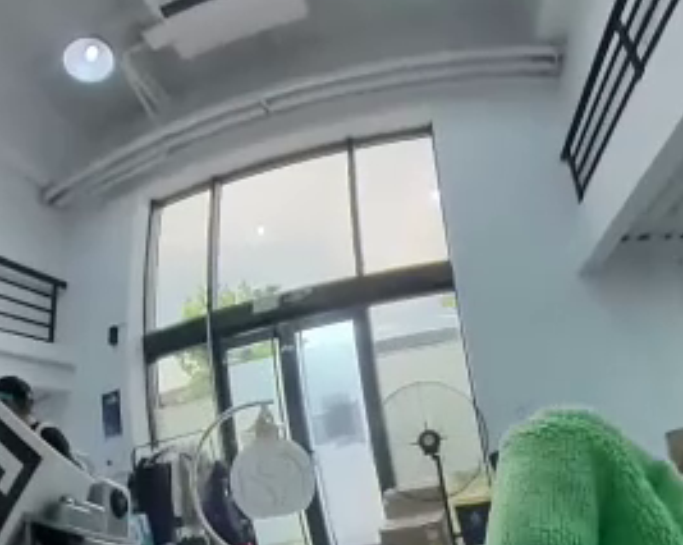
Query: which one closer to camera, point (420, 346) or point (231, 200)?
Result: point (420, 346)
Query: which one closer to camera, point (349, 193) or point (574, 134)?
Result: point (574, 134)
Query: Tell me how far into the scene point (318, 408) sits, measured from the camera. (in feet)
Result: 12.5 ft
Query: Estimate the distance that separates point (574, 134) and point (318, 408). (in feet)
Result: 11.8 ft
